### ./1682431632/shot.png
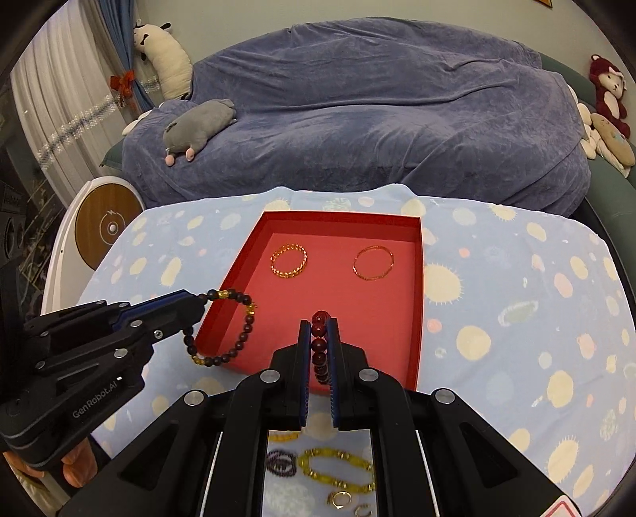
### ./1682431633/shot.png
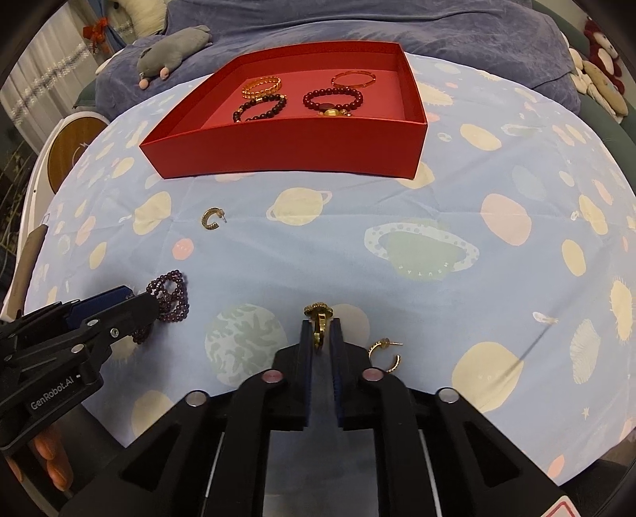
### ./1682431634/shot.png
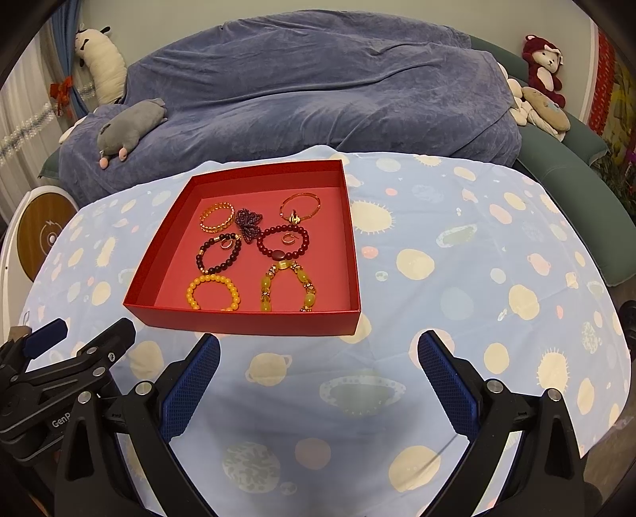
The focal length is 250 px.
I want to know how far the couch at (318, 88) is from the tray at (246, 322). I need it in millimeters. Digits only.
1150

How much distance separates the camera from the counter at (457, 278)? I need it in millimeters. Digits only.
255

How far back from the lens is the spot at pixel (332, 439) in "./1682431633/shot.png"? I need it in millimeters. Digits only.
102

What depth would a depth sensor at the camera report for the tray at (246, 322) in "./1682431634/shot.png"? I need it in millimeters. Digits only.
204

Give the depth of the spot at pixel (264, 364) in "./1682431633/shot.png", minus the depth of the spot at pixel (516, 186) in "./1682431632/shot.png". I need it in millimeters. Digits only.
-528

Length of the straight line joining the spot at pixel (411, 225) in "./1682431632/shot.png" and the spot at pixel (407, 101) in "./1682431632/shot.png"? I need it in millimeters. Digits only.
917

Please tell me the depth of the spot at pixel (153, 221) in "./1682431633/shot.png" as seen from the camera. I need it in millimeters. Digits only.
184

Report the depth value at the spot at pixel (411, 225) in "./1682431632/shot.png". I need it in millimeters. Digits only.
329

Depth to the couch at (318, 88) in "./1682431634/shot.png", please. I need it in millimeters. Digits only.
933

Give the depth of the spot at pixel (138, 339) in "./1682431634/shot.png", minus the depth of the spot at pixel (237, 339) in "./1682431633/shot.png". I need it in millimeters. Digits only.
93

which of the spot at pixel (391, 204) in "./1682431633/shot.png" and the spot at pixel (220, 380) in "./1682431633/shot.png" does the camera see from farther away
spot at pixel (391, 204) in "./1682431633/shot.png"

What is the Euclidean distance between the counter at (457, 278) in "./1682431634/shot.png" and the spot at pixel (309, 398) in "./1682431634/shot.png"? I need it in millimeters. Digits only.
207

